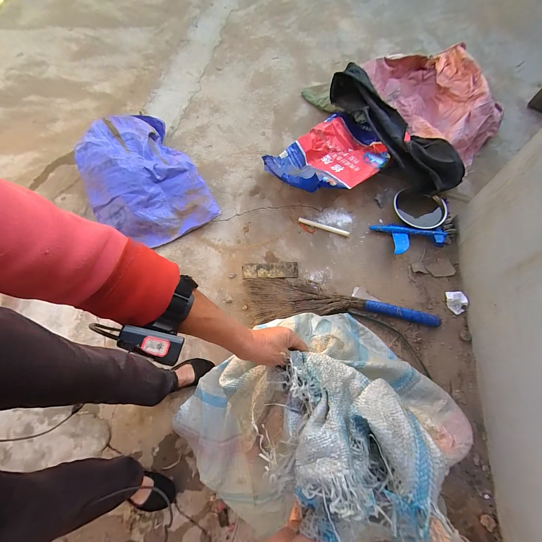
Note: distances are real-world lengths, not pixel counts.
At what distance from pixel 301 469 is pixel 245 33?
8.428 ft

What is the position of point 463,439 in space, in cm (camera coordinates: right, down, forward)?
(32.0, 28.0, 41.3)

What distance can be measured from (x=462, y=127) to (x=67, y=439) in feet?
6.55

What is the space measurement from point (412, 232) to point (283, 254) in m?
0.57

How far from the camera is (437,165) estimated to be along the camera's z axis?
1.05 metres

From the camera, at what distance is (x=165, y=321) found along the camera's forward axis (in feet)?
0.99

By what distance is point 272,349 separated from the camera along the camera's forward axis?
14.47 inches

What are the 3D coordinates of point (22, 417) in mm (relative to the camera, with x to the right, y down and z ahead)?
(-887, 522, 886)

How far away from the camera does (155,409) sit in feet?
2.94

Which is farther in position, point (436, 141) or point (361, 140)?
point (361, 140)

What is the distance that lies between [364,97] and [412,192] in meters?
0.58

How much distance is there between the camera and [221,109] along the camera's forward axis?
1568mm

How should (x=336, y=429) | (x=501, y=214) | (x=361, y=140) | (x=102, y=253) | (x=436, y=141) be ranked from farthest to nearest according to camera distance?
(x=361, y=140)
(x=436, y=141)
(x=501, y=214)
(x=336, y=429)
(x=102, y=253)

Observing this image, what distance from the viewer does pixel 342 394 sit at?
0.39 meters

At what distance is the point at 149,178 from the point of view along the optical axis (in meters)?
1.12

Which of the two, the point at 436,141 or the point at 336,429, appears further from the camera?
the point at 436,141

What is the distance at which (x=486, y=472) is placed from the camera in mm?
765

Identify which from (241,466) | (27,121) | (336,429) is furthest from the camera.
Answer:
(27,121)

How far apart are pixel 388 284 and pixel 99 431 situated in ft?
3.98

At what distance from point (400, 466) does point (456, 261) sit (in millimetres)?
1035

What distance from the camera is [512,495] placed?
27.50 inches

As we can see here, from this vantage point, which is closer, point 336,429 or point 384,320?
point 336,429

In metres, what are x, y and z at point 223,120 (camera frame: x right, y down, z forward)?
(-0.293, -0.918, 1.517)
